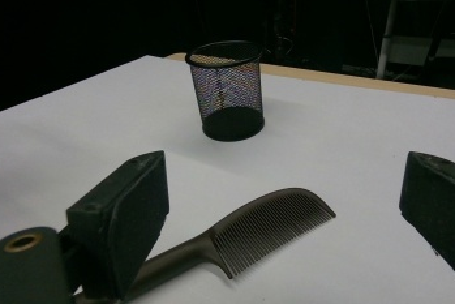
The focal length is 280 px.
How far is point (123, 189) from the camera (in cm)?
6.6
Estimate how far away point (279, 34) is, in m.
1.950
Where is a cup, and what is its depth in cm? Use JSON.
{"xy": [231, 73], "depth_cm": 30.2}
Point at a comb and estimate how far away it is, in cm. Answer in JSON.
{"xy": [280, 215], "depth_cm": 24.2}
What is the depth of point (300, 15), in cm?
198.8
